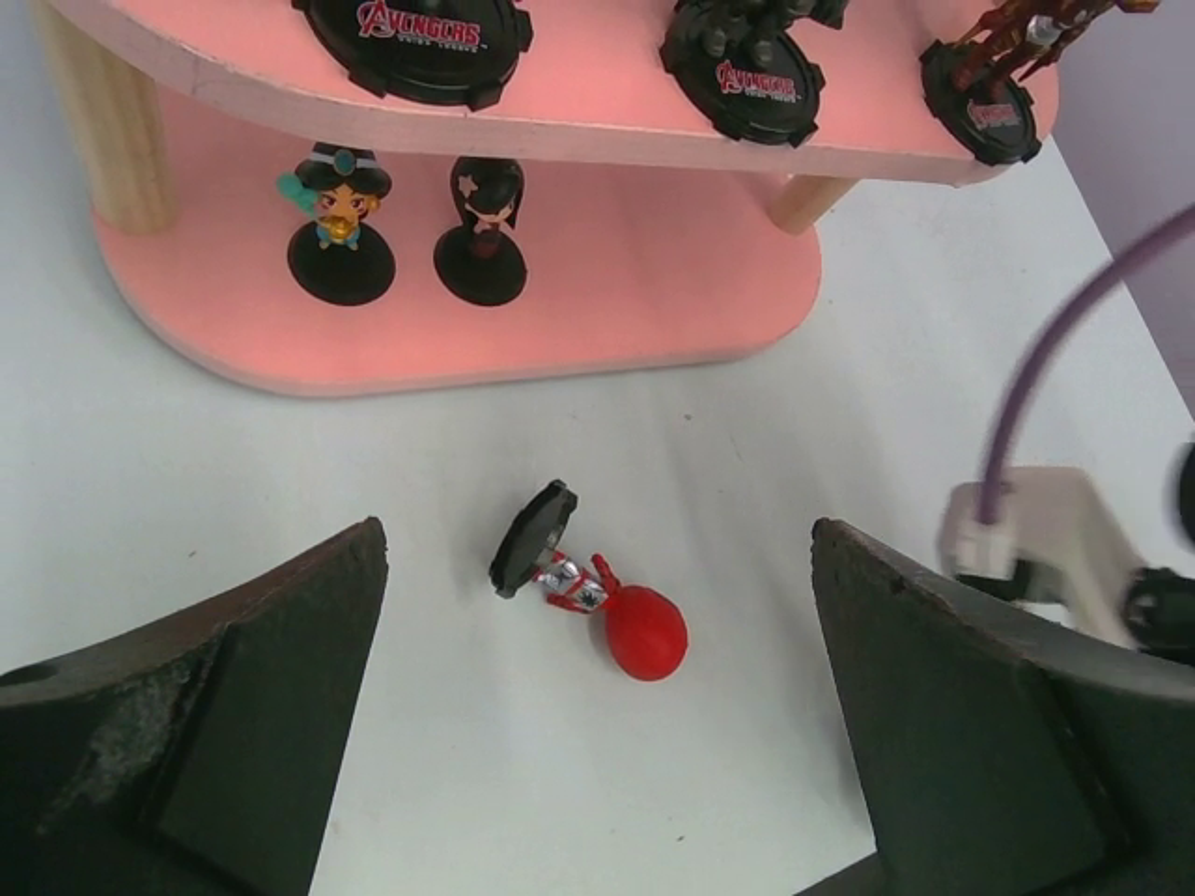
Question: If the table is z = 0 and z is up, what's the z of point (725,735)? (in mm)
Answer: Its height is 0 millimeters.

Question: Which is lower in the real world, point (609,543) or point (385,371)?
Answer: It's point (609,543).

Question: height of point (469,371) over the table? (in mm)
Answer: Its height is 24 millimeters.

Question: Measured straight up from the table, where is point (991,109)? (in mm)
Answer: Its height is 198 millimeters.

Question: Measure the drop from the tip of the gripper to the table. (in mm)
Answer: The drop is 199 millimeters.

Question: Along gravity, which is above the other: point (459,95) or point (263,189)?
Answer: It's point (459,95).

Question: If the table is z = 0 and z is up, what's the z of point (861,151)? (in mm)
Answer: Its height is 191 millimeters.

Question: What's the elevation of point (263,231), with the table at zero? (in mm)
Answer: Its height is 27 millimeters.

